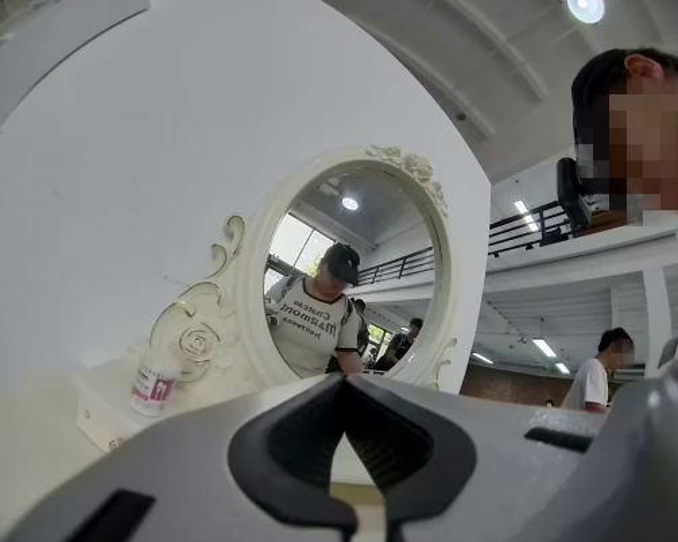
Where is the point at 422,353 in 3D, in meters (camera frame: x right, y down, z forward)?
(0.204, 0.203, 0.452)

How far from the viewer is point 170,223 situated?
0.937ft

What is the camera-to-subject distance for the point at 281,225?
1.218 feet

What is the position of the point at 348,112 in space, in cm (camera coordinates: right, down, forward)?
(2.5, -44.7, 48.9)

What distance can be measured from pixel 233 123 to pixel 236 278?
0.332 m

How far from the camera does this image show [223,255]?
32.3 centimetres

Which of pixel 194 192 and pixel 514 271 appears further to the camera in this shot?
pixel 514 271

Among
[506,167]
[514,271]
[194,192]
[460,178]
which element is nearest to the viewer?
[194,192]

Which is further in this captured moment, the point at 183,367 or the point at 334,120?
the point at 334,120

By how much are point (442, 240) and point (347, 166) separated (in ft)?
1.113

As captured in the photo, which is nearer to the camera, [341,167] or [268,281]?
[268,281]

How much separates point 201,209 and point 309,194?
0.213m

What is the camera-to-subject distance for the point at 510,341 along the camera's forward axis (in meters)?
3.553

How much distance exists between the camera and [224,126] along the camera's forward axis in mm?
340

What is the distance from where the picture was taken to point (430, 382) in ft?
1.456

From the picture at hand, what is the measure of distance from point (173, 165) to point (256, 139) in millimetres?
176

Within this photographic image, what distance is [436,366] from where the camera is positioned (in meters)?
0.458

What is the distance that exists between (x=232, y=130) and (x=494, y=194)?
17.196 feet

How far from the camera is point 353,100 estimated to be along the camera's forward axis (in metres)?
0.507

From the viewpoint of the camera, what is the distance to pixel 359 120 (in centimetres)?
50.1

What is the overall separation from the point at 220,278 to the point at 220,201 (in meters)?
0.141

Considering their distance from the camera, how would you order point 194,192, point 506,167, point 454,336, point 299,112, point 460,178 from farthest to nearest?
point 506,167 > point 460,178 > point 454,336 > point 299,112 > point 194,192

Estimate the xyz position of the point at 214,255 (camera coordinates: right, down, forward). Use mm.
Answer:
(-213, -27, 318)
